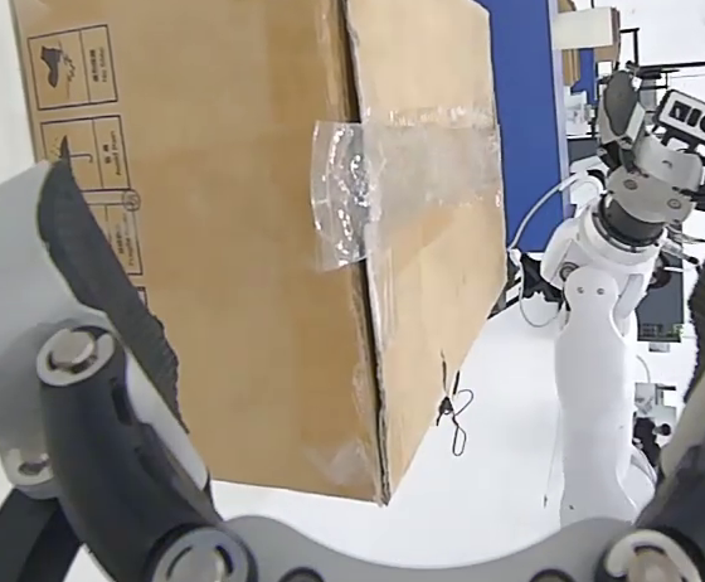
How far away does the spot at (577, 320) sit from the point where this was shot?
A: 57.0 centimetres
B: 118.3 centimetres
A
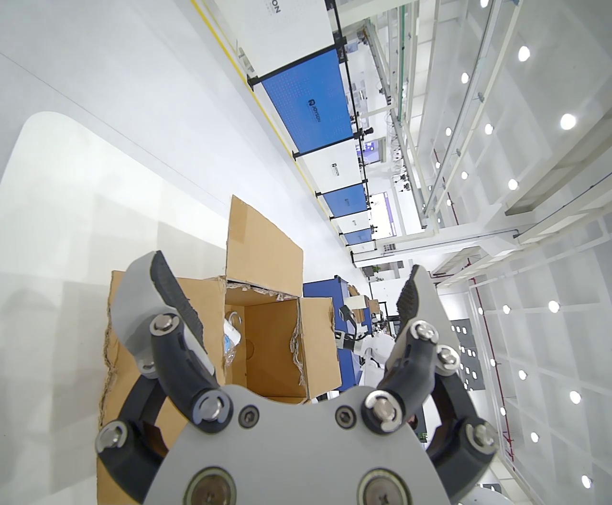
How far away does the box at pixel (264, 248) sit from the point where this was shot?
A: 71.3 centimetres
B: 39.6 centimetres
B
